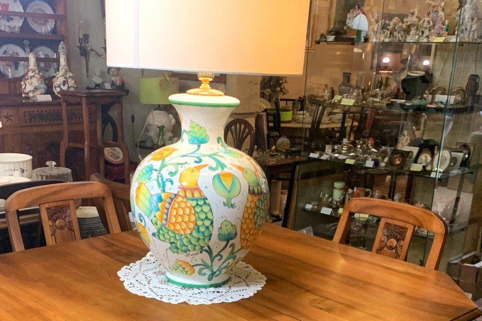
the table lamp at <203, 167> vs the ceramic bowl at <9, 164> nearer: The table lamp.
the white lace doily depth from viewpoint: 2.3m.
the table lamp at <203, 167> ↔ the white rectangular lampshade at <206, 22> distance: 0.3m.
